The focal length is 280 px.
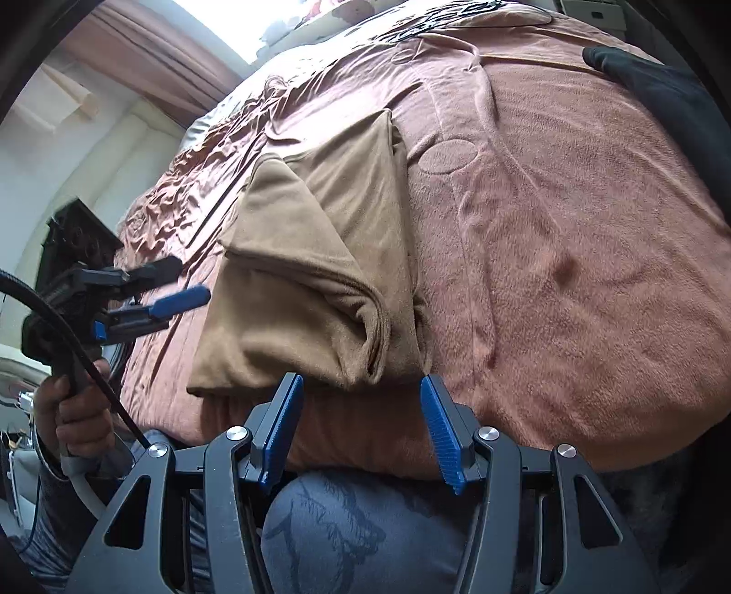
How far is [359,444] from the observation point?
15.3cm

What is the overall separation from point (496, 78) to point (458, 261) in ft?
0.874

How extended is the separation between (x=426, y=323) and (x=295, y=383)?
0.276ft

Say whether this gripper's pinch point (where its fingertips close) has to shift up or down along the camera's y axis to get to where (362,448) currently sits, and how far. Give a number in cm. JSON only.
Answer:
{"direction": "down", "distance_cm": 4.3}

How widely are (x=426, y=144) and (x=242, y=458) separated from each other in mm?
275

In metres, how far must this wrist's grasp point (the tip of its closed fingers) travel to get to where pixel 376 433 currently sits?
0.039

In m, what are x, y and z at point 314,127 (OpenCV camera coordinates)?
(-0.087, -0.325, 0.442)

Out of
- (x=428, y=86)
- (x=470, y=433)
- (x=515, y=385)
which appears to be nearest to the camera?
(x=470, y=433)

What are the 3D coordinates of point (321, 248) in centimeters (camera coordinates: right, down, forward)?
(-2.5, -3.7, 17.4)

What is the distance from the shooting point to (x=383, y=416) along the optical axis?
15.2 cm

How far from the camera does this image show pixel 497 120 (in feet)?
0.659

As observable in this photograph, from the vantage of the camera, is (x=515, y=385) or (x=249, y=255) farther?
(x=249, y=255)

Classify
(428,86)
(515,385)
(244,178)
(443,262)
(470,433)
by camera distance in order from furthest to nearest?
(244,178) > (428,86) > (443,262) > (515,385) > (470,433)

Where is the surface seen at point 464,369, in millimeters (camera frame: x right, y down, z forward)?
(52, 30, 138)

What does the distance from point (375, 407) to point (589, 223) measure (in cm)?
16.2

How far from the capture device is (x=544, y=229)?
0.140m

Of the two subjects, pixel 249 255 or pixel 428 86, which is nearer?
pixel 249 255

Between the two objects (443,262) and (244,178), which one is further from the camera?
(244,178)

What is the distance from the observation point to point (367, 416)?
0.514 ft

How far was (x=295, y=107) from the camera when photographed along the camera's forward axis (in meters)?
0.529

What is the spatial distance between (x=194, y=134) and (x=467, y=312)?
4.834ft

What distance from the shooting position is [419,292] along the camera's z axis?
17.4cm

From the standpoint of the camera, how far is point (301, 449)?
0.172 metres

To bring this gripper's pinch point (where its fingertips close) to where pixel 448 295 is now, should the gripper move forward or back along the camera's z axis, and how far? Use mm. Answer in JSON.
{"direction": "forward", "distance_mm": 33}

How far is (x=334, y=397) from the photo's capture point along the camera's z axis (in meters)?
0.171

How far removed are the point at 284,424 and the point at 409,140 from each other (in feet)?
0.920

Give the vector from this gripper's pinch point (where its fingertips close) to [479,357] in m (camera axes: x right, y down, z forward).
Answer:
(0.057, -0.013, 0.006)
